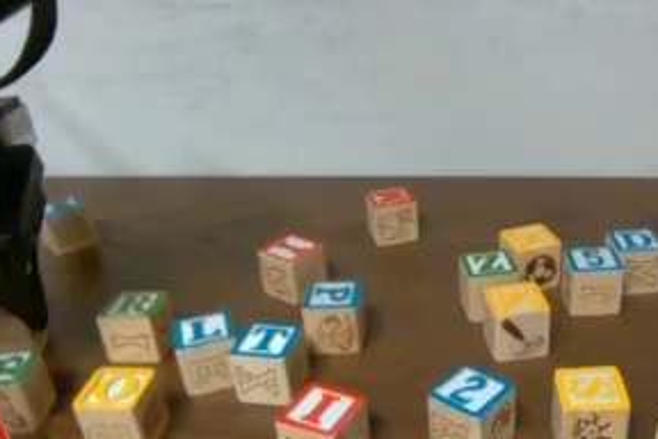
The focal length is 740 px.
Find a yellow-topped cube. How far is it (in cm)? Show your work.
Position in the image: (590, 392)
Opposite edges: (554, 412), (629, 412)
Apparent size = 629 - 554 = 75 px
Physical size: about 3.2 cm
Distance from the camera = focal length * physical size / apparent size = 740 * 3.2 / 75 = 31.6 cm
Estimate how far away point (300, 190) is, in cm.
60.5
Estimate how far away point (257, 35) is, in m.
0.574
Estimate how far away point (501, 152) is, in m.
0.607
